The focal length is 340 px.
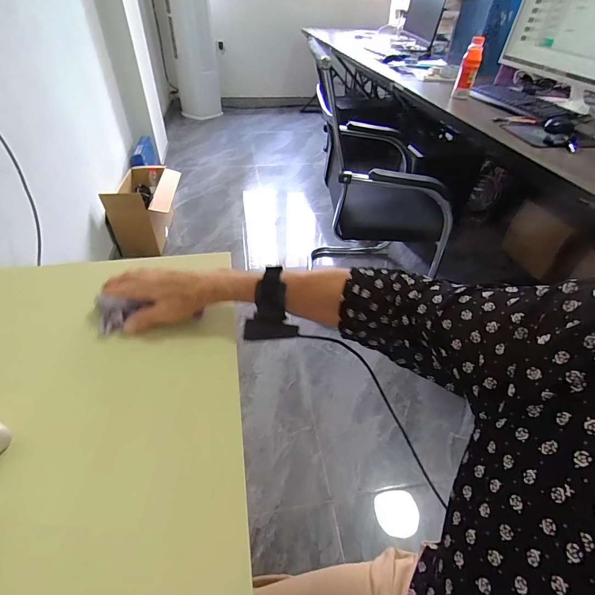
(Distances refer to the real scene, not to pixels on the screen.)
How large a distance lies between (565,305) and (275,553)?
0.984 m

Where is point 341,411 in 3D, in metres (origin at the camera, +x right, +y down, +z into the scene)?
(0.149, 0.391, 1.176)

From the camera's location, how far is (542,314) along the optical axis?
251mm

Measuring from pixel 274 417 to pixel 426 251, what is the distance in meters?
1.197

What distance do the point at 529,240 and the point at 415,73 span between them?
1.011 m

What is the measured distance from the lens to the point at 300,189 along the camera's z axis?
8.243 feet

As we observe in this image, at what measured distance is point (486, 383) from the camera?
10.75 inches

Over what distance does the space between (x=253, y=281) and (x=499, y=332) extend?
0.264m

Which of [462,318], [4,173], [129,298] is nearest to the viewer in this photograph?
[462,318]

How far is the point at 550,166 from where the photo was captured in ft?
3.011

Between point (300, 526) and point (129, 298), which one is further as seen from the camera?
point (300, 526)

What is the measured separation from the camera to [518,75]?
5.253 ft

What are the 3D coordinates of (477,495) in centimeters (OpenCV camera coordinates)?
(13.3, 14.6, 25.5)

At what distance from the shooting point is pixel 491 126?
114.6 centimetres

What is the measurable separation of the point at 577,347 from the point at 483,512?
0.428 feet

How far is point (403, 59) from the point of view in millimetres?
1914

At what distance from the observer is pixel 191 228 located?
205.1cm

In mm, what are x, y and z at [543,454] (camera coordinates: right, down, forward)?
(156, 100, 219)

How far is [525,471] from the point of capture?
22.5 centimetres

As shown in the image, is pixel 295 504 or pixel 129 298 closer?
pixel 129 298

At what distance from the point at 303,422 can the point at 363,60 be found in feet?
6.665

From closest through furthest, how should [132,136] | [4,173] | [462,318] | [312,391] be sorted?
[462,318] < [4,173] < [312,391] < [132,136]

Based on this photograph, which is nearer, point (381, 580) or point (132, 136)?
point (381, 580)
